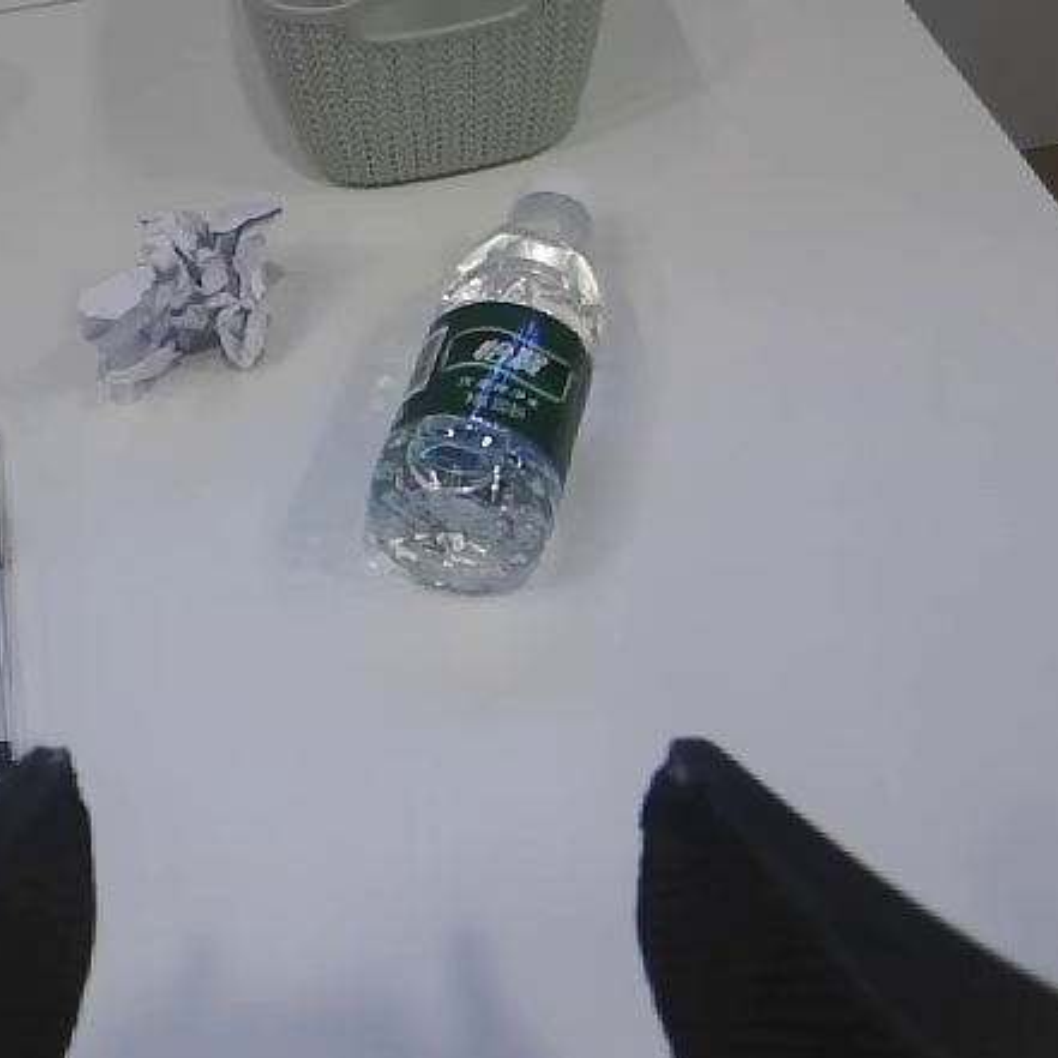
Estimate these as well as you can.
What's the depth of the bottle at pixel (x=469, y=478) in this frame? No need to be exact. Don't use digits. Answer: thirty-six centimetres
I'd like to know the distance between the paper at pixel (x=190, y=298) and the bottle at pixel (x=469, y=478). No need to be exact. Don't use digits. Answer: fifteen centimetres
With the gripper opened to 4 centimetres, will the bottle at pixel (x=469, y=478) fit between the fingers? Return a boolean. Answer: false
Depth to the paper at pixel (x=190, y=298), please. No need to be exact. Don't use digits. Answer: forty-five centimetres
